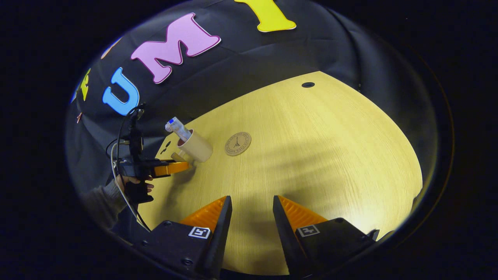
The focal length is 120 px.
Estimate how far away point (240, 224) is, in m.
0.192
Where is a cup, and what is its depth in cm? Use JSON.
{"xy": [196, 147], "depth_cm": 33.9}
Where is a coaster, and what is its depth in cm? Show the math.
Position in the image: (238, 143)
Edge pixels: (226, 153), (249, 134)
Size in the image = sqrt((249 - 226)^2 + (153 - 134)^2) = 30 px
Physical size: about 8.9 cm
Distance = focal length * physical size / size in the image = 120 * 8.9 / 30 = 35.6 cm
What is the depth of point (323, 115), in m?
0.268
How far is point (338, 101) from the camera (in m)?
0.267
